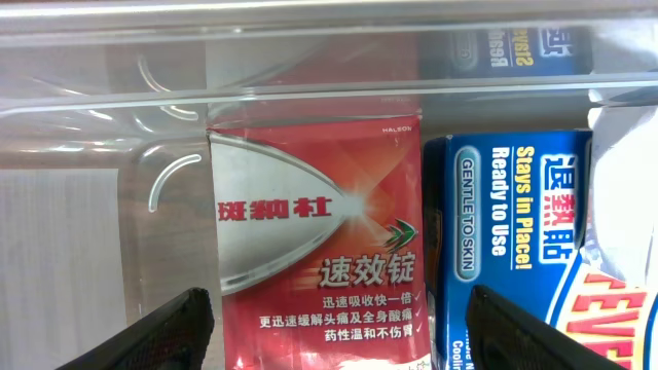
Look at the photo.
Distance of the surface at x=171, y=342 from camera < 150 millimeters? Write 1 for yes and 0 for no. 1
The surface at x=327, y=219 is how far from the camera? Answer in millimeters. 105 millimeters.
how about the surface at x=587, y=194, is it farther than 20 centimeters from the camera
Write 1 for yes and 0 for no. 0
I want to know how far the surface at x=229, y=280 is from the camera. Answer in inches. 4.2 inches.
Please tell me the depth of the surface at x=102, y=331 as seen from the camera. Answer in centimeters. 14.3 centimeters.
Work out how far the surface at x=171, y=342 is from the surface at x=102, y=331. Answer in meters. 0.097 meters.
